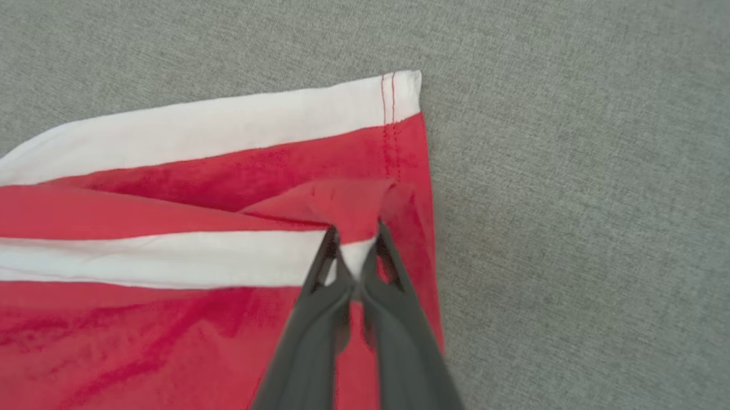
Give me the range from the camera to the surface at (606,400). Answer in inches. Digits only.
6.6
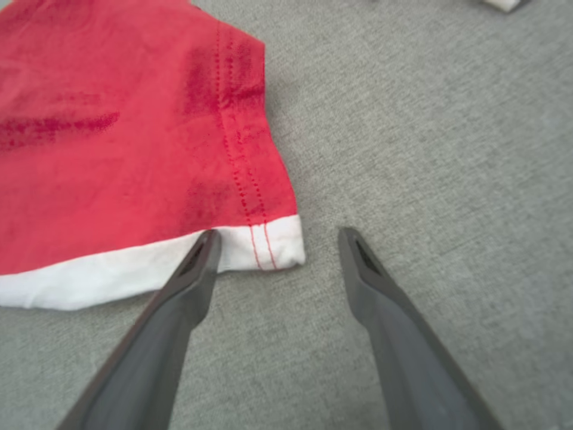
Give me the range from the camera to the surface at (155,123). Answer in inches. Digits only.
4.7
